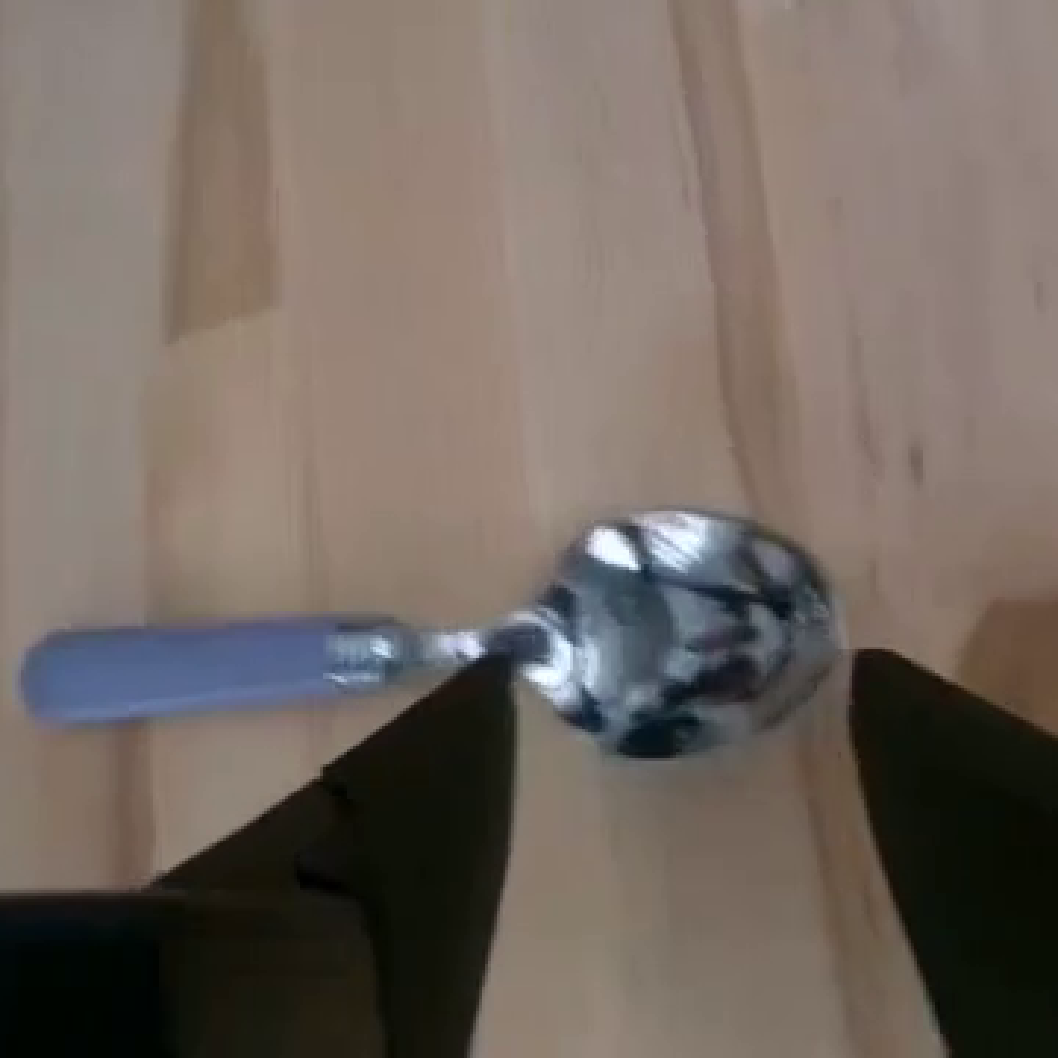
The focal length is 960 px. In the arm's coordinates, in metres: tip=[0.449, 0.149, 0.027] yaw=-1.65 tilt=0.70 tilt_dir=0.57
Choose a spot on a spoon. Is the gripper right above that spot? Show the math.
Spoon: at (677, 642)
Going straight down, the gripper lands at: (742, 694)
Error right in the picture ≈ -0.009 m
Error up in the picture ≈ 0.007 m
Picture right, in the arm's axes = (cos(yaw), sin(yaw)) = (cos(-1.65), sin(-1.65)) = (-0.079, -0.997)
Picture up, in the arm's axes = (-sin(yaw), cos(yaw)) = (0.997, -0.079)
Move = error right * picture right + error up * picture up = -0.009 * (-0.079, -0.997) + 0.007 * (0.997, -0.079) = (0.008, 0.008) m
Target = tip + move = (0.449, 0.149) + (0.008, 0.008) = (0.457, 0.157) m
Length of the move = sqrt(0.008^2 + 0.008^2) = 0.011 m
Lined up (within 0.02 m)? 0.011 < 0.02, so yes
